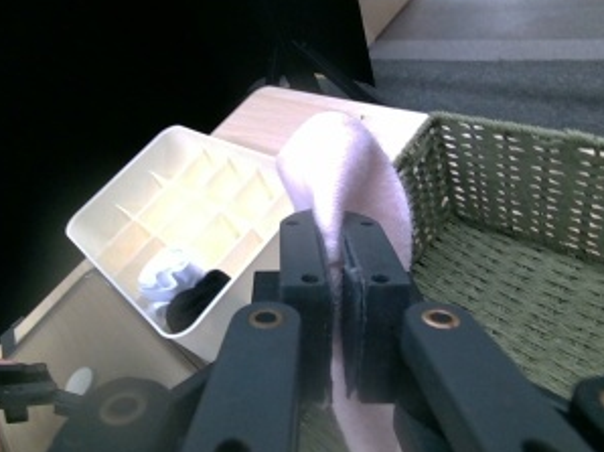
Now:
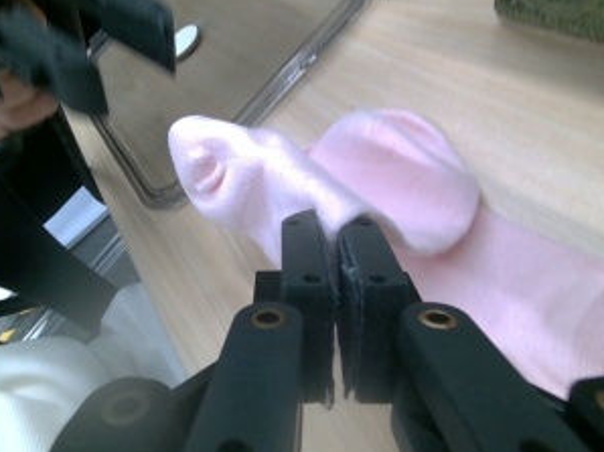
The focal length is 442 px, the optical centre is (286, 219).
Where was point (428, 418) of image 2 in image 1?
on the gripper
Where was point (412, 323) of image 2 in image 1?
on the gripper
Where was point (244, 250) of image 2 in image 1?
out of view
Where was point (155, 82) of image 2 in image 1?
[56, 417]
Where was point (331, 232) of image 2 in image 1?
moved
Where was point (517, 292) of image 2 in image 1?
out of view
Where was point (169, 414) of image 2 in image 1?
on the gripper
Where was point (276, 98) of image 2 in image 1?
out of view
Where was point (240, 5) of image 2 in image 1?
[126, 356]
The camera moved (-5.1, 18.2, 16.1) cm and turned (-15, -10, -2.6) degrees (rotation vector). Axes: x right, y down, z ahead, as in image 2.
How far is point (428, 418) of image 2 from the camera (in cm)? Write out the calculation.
Match in image 1: it moves with the camera, so can't triangulate
Estimated depth ≈ 6.7 cm
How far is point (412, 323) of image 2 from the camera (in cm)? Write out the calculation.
Match in image 1: it moves with the camera, so can't triangulate
Estimated depth ≈ 6.9 cm
